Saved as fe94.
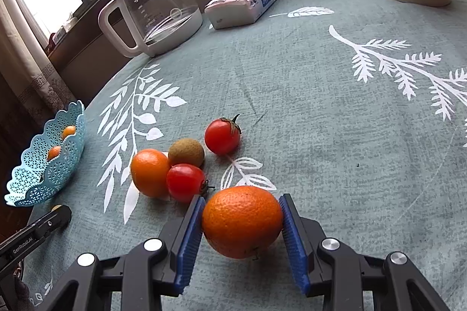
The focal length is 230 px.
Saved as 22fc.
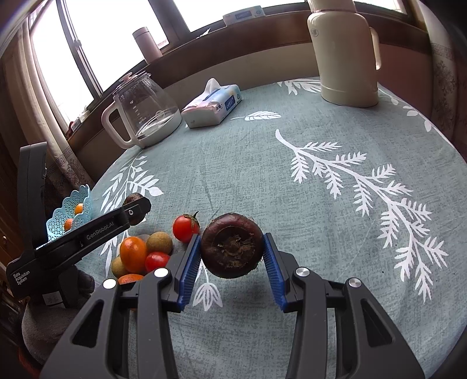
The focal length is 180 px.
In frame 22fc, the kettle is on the left.
